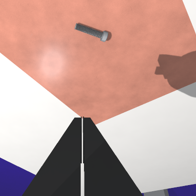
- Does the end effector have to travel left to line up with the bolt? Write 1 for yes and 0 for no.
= 0
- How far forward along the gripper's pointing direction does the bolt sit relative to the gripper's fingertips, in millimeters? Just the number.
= 187
